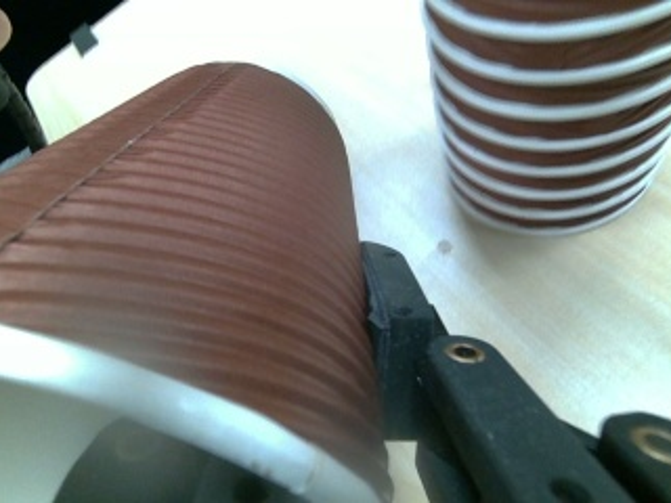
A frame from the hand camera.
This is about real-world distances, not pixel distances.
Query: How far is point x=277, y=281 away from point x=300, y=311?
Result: 0.2 inches.
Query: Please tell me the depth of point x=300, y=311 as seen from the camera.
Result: 2.8 inches.
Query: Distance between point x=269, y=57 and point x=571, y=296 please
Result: 9.6 inches.
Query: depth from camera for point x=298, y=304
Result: 2.8 inches.
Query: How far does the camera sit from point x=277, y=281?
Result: 2.8 inches.
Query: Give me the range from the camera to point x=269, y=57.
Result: 12.4 inches.
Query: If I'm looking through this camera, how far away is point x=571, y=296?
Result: 7.3 inches.
